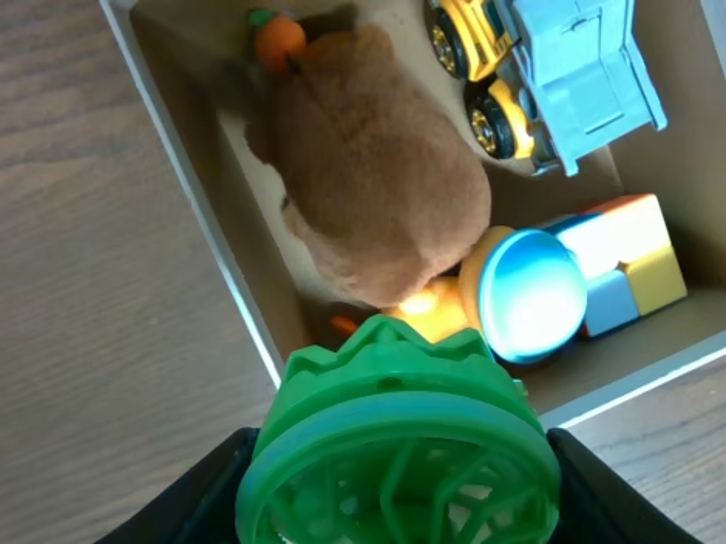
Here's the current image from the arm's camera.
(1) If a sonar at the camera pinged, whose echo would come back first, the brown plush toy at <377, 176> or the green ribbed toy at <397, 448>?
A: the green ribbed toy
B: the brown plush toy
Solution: A
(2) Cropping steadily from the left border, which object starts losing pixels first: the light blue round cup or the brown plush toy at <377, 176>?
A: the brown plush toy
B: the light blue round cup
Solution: A
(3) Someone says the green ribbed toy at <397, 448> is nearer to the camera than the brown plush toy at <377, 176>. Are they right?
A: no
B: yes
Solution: B
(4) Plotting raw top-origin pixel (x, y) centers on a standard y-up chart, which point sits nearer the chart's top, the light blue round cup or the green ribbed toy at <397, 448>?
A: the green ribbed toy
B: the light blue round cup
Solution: A
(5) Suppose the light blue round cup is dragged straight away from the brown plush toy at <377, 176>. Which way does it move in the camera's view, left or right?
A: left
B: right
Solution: B
